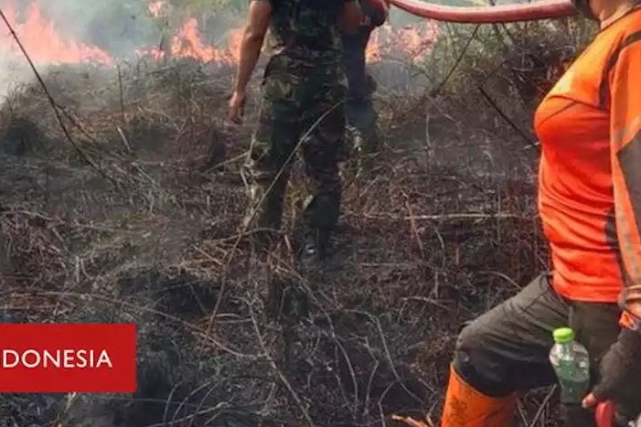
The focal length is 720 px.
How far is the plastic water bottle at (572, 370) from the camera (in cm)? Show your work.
Edge pixels: (560, 327), (580, 404)
Real size ≈ 17.8 cm
Size in pixels = √((580 − 560)² + (404 − 327)²) = 80 px
Depth = focal length × real size / size in pixels = 720 × 17.8 / 80 = 160.2 cm
